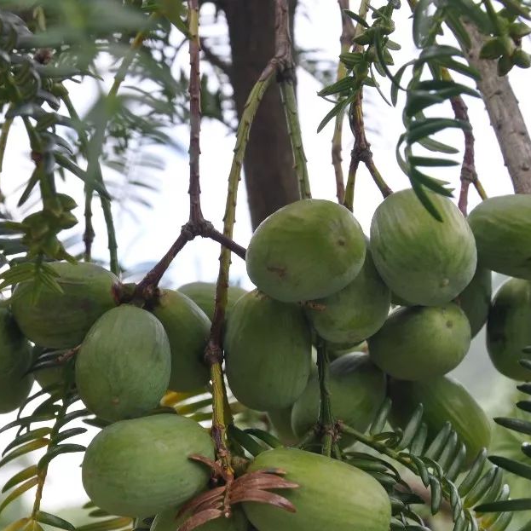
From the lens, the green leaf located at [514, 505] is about 246 millimeters away.
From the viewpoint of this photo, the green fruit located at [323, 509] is 239 millimeters away.
